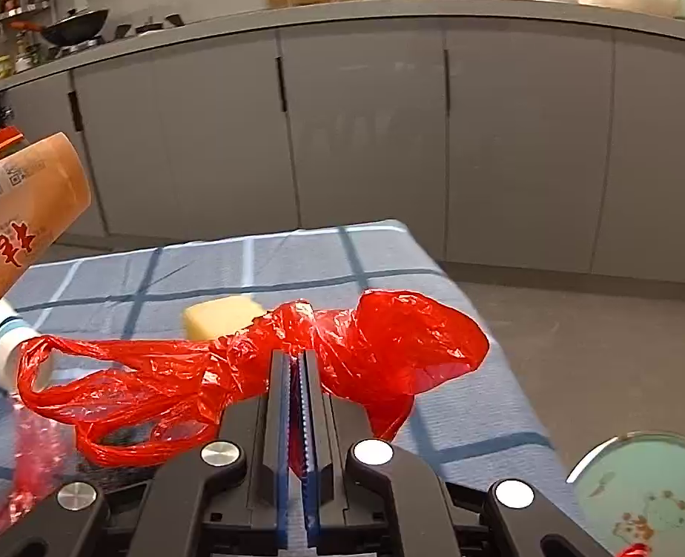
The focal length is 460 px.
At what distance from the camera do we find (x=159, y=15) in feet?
5.359

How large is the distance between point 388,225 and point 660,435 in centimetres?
38.0

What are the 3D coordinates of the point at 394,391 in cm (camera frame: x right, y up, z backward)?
(1.4, -3.0, -11.9)

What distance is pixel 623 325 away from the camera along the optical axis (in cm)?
107.0

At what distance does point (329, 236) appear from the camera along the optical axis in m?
0.502

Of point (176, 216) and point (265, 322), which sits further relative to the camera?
point (176, 216)

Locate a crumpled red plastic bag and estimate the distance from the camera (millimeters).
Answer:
[360,342], 124 millimeters

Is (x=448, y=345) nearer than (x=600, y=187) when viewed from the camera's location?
Yes

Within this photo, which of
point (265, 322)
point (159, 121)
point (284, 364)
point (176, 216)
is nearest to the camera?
point (284, 364)

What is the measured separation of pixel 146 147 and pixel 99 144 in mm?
225

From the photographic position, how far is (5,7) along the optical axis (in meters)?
1.530

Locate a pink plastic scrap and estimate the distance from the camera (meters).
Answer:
(26, 469), 0.197 meters

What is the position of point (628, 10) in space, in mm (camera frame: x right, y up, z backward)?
(707, 609, -793)

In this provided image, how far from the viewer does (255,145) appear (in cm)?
124.3

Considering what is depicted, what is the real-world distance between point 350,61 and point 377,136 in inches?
8.15

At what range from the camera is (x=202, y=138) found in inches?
50.30

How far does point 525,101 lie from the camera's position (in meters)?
0.978

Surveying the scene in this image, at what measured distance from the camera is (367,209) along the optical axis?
1253 millimetres

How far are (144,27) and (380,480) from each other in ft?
5.603
